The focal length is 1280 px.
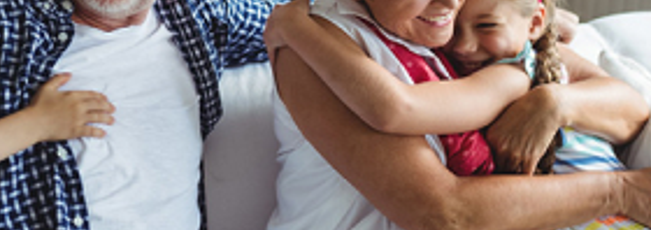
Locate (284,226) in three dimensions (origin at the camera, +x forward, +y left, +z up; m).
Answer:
(1.61, 0.05, -0.14)

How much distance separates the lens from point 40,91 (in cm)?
151

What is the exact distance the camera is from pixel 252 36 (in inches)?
69.4

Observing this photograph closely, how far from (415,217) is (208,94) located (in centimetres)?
35

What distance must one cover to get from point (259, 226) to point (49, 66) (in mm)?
377

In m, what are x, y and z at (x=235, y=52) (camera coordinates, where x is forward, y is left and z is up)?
(1.77, 0.12, 0.09)

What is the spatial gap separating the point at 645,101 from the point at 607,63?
106 millimetres

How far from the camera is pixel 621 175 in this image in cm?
156

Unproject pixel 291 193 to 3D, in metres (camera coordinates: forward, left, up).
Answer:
(1.62, 0.04, -0.10)

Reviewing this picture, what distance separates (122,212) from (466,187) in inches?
16.3

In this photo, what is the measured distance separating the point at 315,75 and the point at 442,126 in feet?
0.52

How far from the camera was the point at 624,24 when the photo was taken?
196 centimetres

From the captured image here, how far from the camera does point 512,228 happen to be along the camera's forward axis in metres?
1.49

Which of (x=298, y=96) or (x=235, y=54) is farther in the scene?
(x=235, y=54)

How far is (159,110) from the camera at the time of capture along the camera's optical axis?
1.60m

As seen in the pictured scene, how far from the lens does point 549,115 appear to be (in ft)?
4.96

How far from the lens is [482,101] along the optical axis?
148 centimetres

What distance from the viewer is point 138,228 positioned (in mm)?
1546

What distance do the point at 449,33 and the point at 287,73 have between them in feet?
0.64

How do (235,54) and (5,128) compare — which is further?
(235,54)
